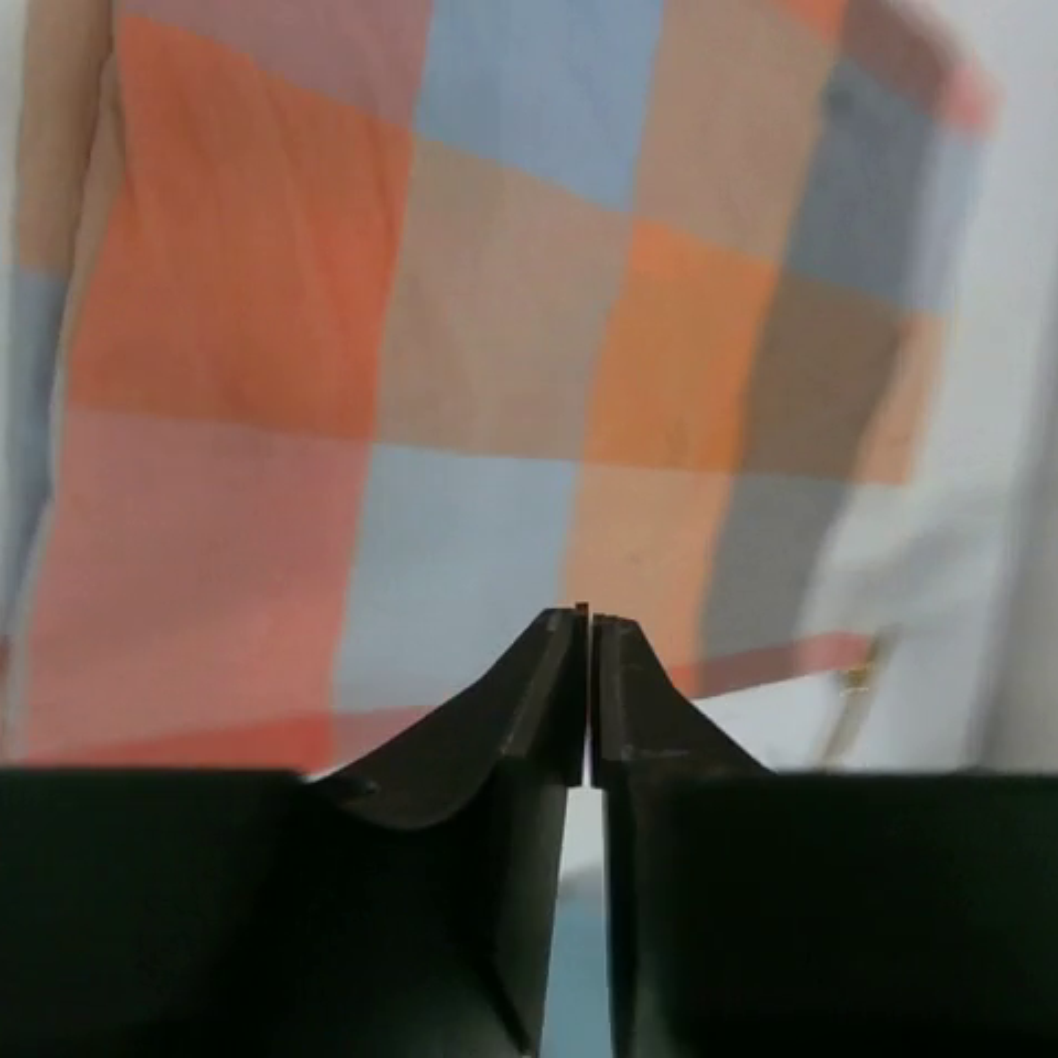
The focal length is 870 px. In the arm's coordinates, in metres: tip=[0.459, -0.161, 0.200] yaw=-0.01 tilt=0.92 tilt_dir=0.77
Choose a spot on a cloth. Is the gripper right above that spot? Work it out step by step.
Cloth: at (446, 318)
Where the gripper would land: (228, 472)
Error right in the image: about 0.080 m
Error up in the image: about 0.045 m
Image right, in the arm's axes = (cos(yaw), sin(yaw)) = (cos(-0.01), sin(-0.01)) = (1.000, -0.010)
Image up, in the arm's axes = (-sin(yaw), cos(yaw)) = (0.010, 1.000)
Move = error right * image right + error up * image up = 0.080 * (1.000, -0.010) + 0.045 * (0.010, 1.000) = (0.080, 0.044) m
New position = tip + move = (0.459, -0.161) + (0.080, 0.044) = (0.539, -0.117) m
Length of the move = sqrt(0.080^2 + 0.044^2) = 0.091 m
Lined up (within 0.02 m)? 0.091 >= 0.02, so no
